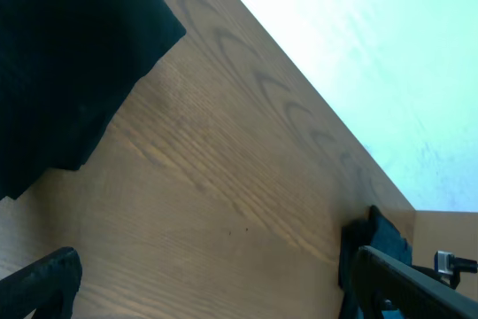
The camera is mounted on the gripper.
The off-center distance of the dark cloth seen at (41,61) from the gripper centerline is 148 mm left.
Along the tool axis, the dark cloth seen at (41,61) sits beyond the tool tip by 182 mm.
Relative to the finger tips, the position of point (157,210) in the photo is higher.
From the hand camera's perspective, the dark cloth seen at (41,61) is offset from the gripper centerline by 41 mm up.
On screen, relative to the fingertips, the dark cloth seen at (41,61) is higher.
